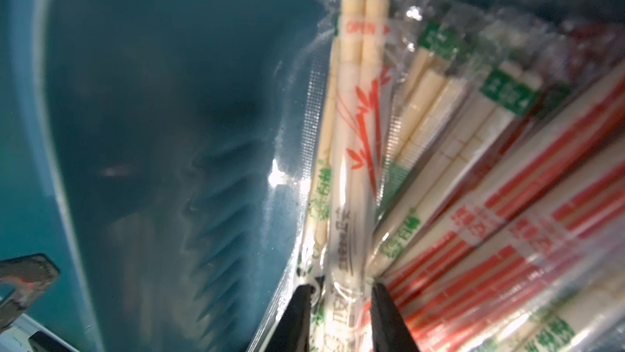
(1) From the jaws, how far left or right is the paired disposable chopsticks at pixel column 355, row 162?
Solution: right 0.6 cm
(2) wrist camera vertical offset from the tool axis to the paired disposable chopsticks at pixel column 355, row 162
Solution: up 5.5 cm
